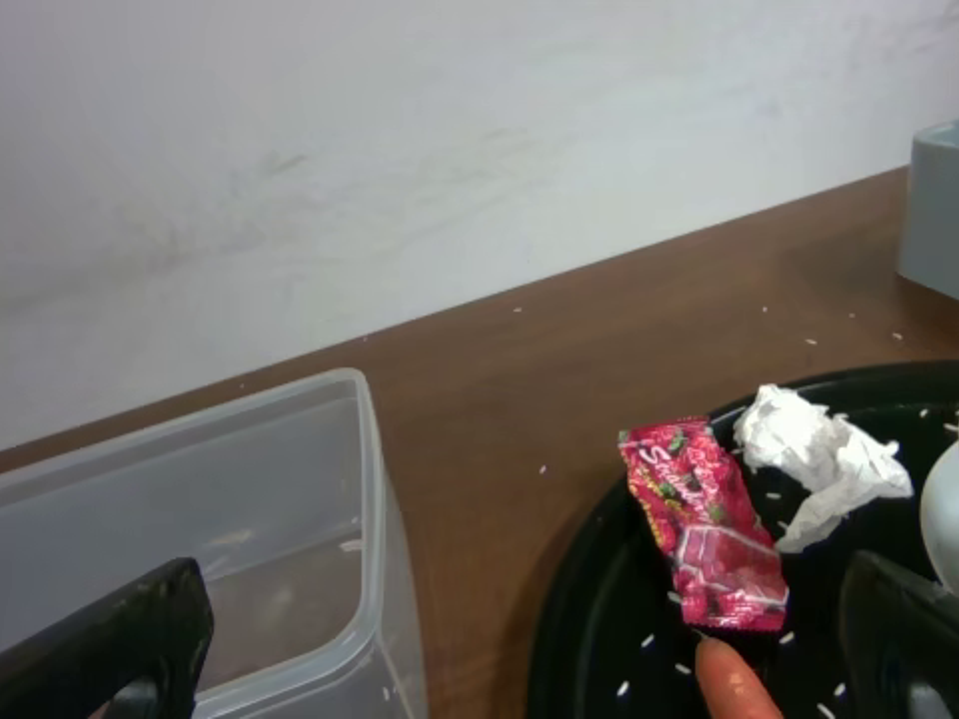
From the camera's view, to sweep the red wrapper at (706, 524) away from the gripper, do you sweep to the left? no
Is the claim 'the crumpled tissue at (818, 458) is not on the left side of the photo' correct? yes
